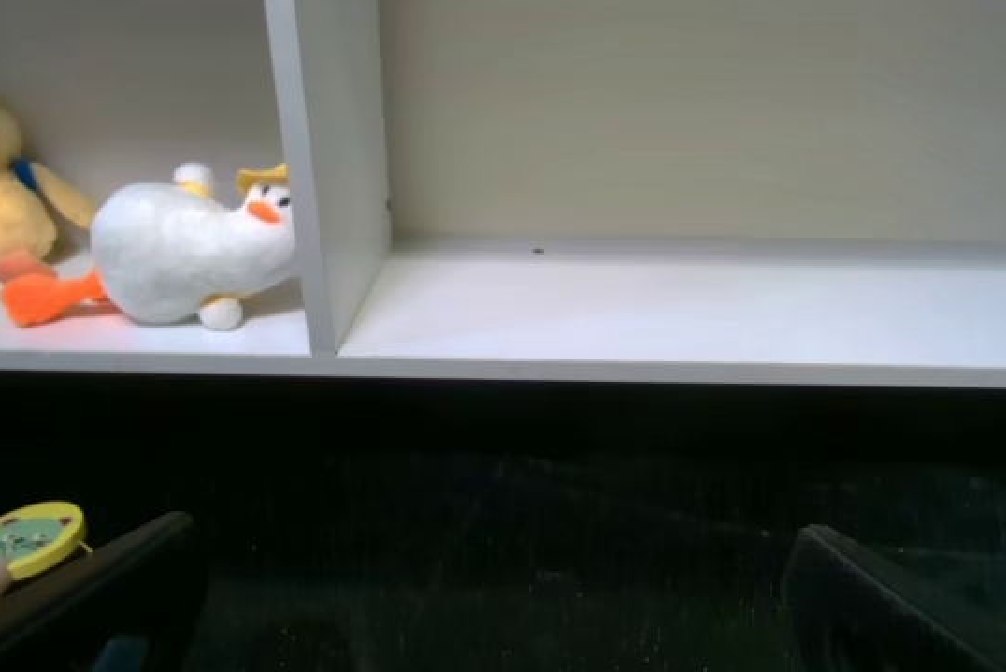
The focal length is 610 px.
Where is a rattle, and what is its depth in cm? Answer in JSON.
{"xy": [17, 541], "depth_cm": 29.7}
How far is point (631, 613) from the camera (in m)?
0.28
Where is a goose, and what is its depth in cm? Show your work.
Location: (182, 251)
Edges: (147, 323), (150, 184)
Size in pixels = sqrt((150 - 147)**2 + (323 - 184)**2) = 139 px
True size ~ 7.4 cm
Depth = focal length * true size / size in pixels = 610 * 7.4 / 139 = 32.5 cm
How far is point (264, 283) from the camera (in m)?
0.34
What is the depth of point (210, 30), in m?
0.40
